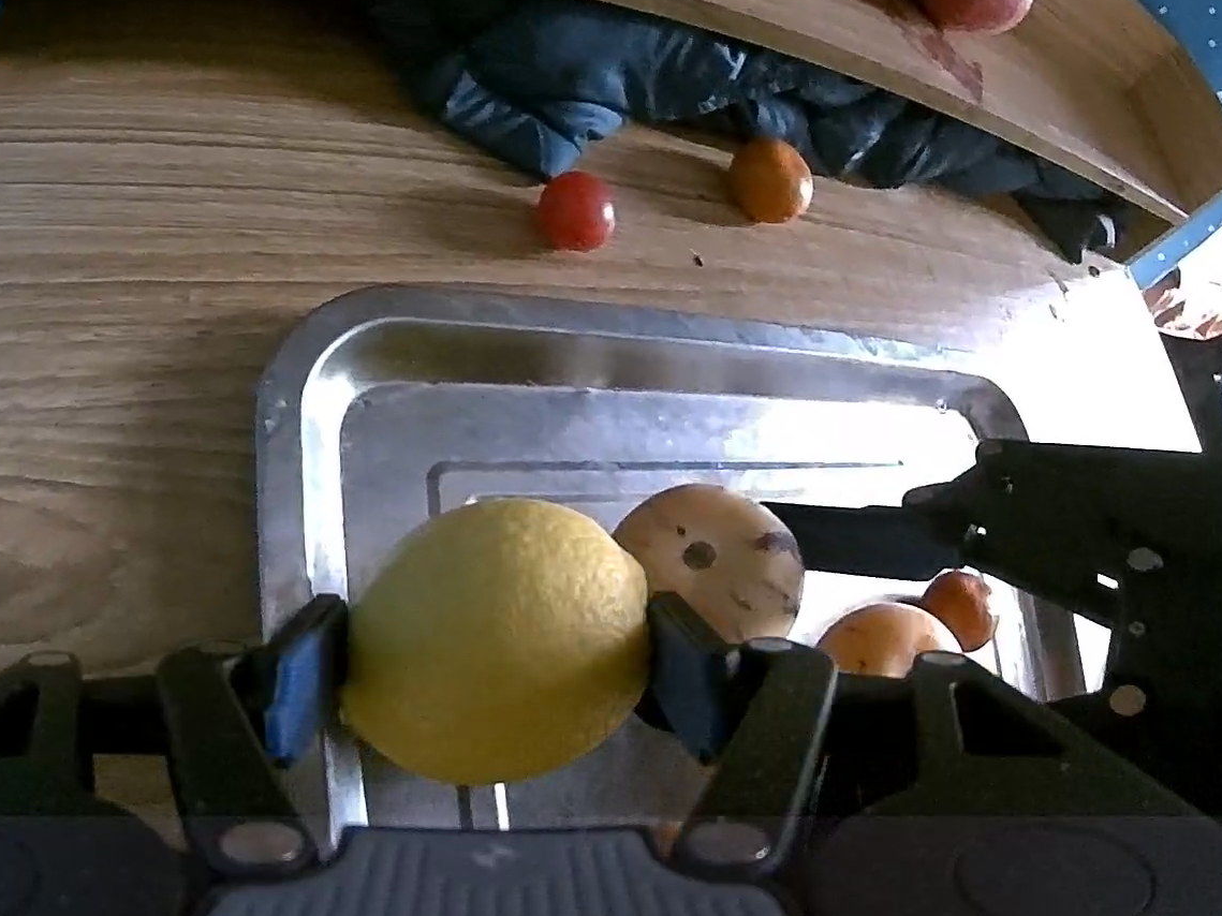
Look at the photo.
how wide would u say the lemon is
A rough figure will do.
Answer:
0.05 m
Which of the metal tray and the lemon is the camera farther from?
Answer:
the metal tray
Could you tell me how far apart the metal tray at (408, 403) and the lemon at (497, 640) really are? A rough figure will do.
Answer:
0.09 m
